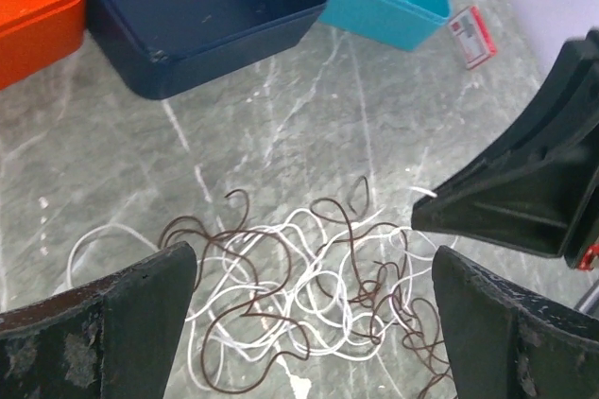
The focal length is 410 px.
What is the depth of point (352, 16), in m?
0.42
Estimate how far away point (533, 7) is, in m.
0.69
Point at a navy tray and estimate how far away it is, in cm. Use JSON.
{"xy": [180, 26], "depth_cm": 33.6}
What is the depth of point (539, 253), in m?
0.22
